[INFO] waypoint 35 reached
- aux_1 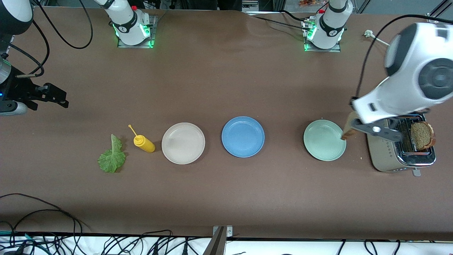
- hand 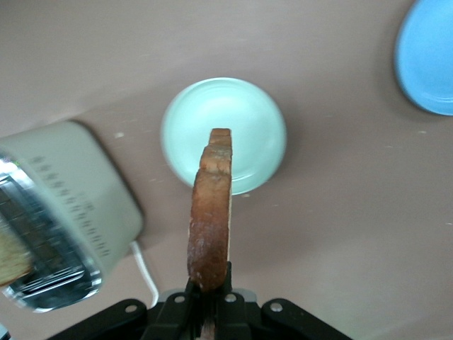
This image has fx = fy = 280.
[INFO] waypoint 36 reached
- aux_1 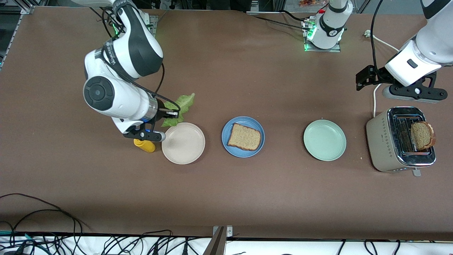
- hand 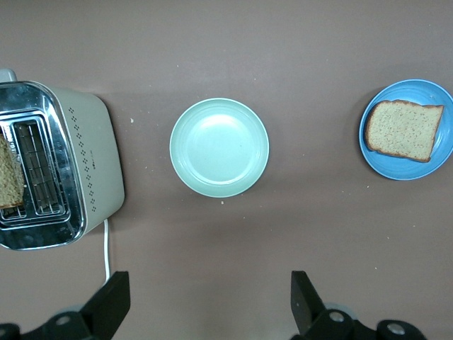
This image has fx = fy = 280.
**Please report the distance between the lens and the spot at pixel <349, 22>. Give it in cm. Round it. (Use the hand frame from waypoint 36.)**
52

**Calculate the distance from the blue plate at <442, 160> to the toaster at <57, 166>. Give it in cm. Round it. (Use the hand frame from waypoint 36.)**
69

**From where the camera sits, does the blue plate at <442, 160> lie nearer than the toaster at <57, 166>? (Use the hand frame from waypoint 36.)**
No

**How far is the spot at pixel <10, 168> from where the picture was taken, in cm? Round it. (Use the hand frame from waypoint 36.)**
40

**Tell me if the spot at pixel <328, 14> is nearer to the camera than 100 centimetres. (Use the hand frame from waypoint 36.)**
Yes

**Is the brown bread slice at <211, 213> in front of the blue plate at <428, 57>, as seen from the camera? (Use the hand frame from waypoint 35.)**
Yes

